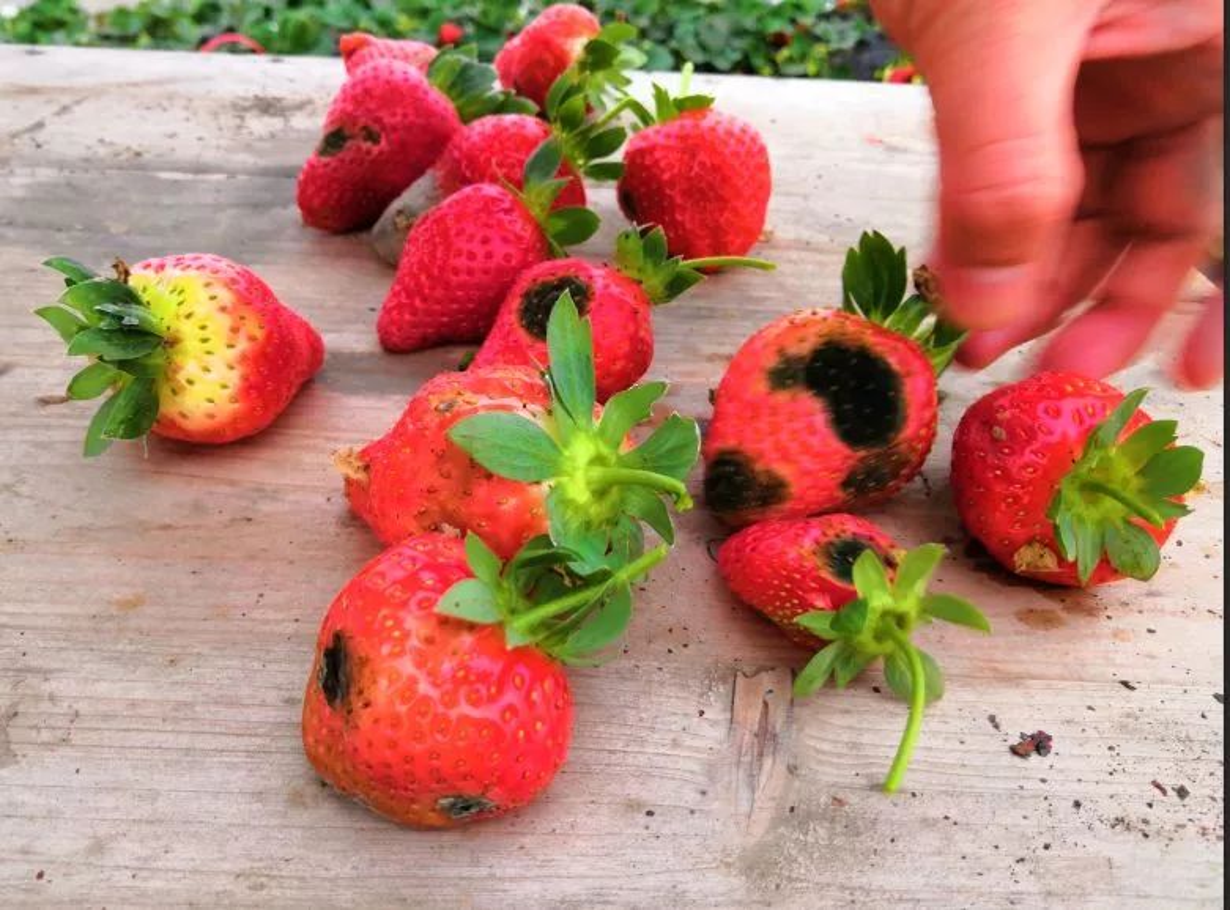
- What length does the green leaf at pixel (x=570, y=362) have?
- 2.0 cm
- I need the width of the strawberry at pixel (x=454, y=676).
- 4.0 cm
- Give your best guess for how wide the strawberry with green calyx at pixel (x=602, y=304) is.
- 2.4 cm
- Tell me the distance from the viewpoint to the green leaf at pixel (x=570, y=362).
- 24.1 cm
